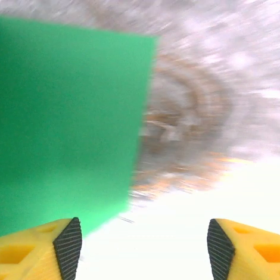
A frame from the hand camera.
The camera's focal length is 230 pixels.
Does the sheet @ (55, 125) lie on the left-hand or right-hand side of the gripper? Left.
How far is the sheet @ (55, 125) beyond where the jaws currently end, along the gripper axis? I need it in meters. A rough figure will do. ~0.05 m.
